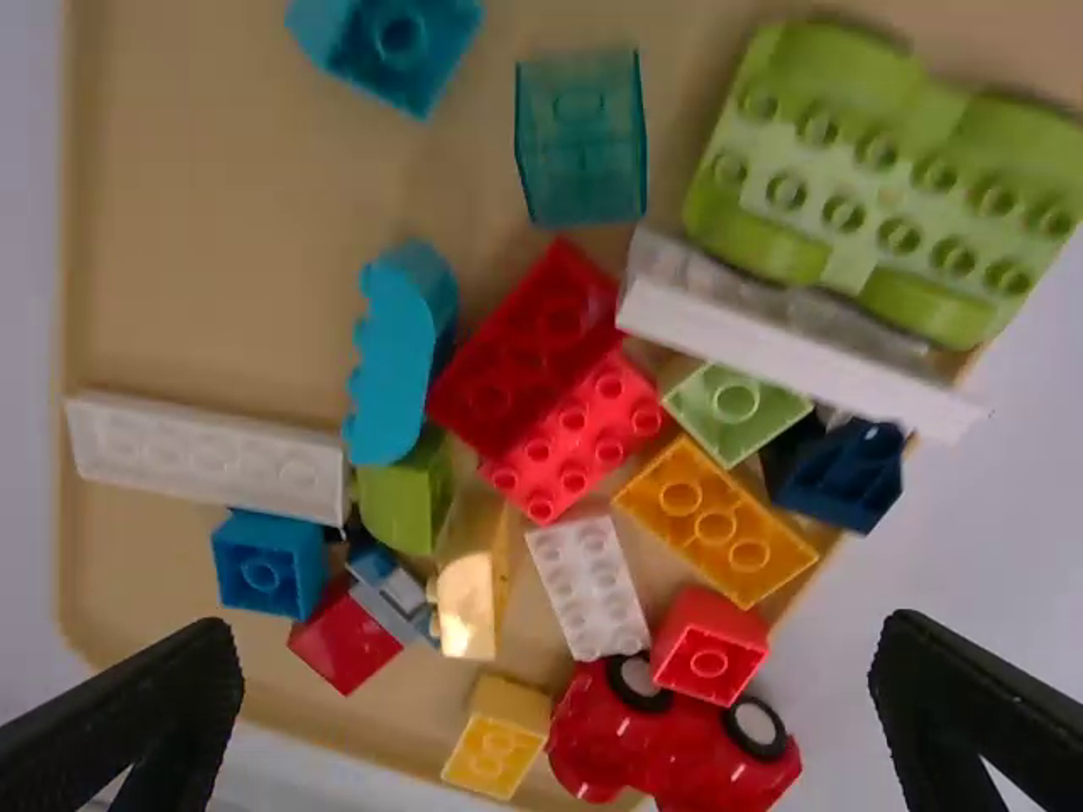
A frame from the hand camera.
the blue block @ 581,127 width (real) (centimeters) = 3
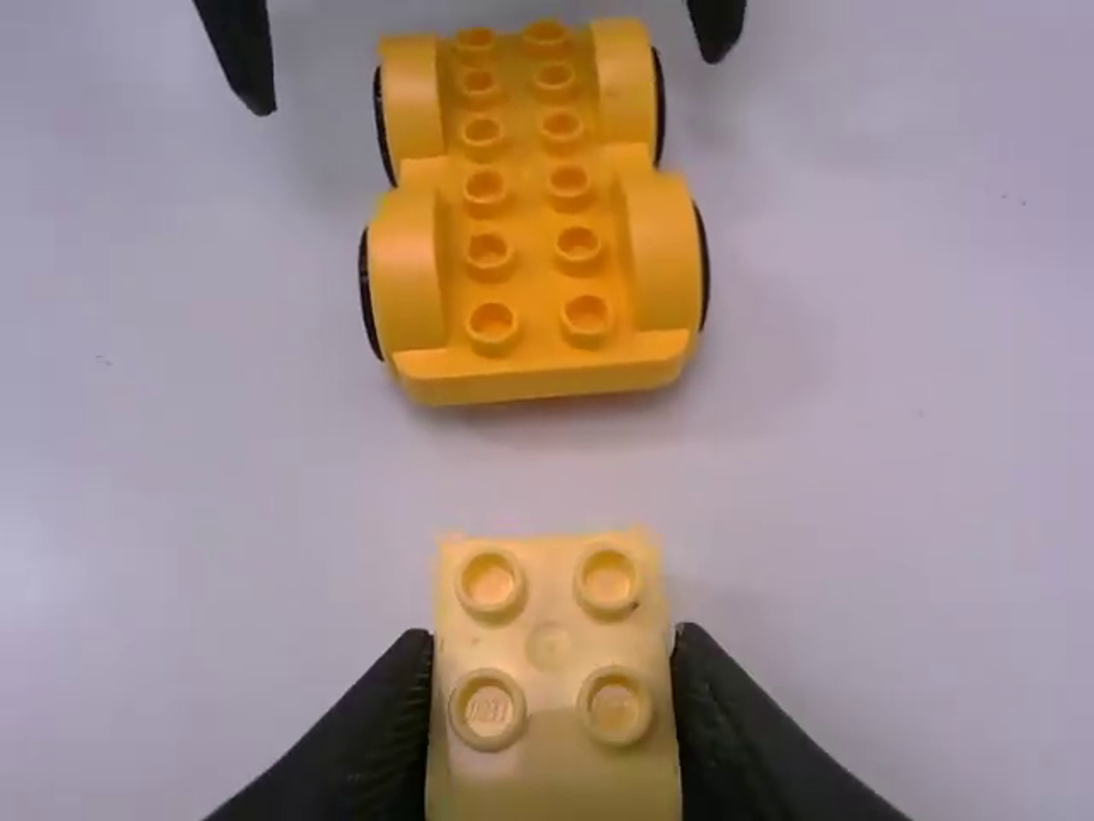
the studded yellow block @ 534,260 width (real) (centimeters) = 5
